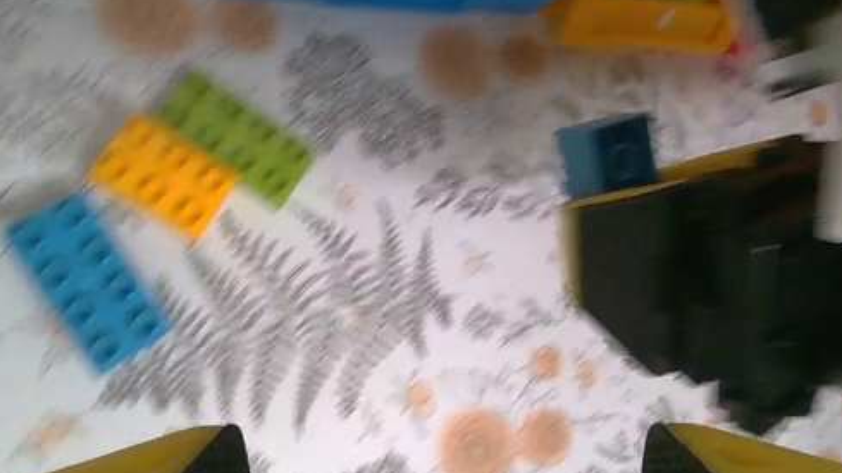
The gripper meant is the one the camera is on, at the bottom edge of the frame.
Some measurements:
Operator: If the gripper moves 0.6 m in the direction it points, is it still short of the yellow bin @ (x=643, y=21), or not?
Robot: no
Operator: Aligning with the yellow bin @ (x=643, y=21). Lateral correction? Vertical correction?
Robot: Shift it 0.109 m to the right and 0.007 m up.
